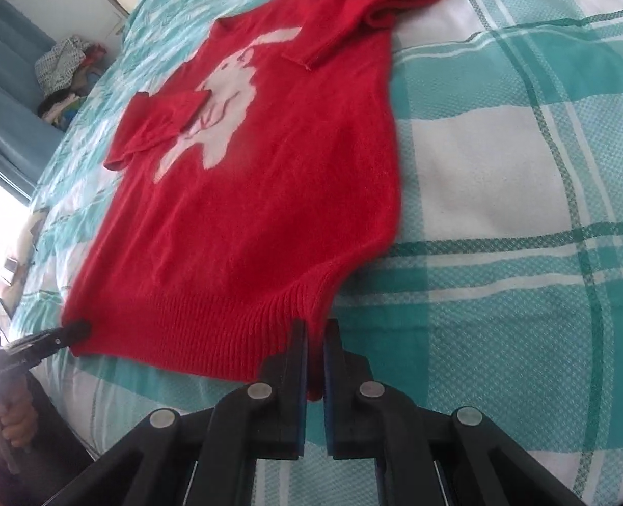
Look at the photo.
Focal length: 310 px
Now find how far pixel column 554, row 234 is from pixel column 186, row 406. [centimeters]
Best guess: 23.0 cm.
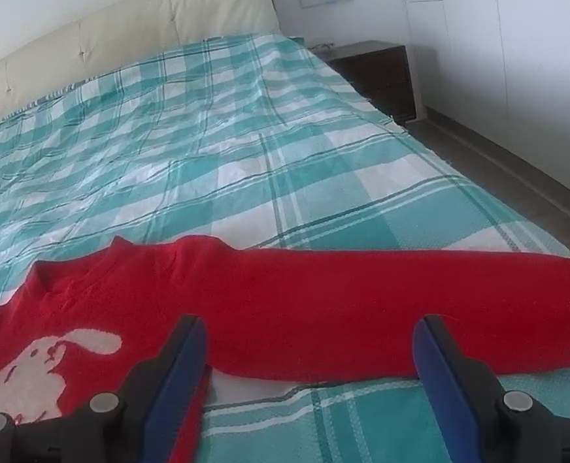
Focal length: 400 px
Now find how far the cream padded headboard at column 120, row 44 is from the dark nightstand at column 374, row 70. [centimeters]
Best guess: 106.7 cm.
